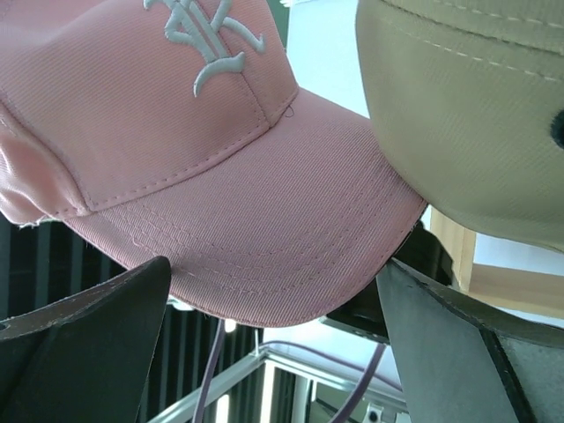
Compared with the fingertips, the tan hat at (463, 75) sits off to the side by 4.7cm to the right.
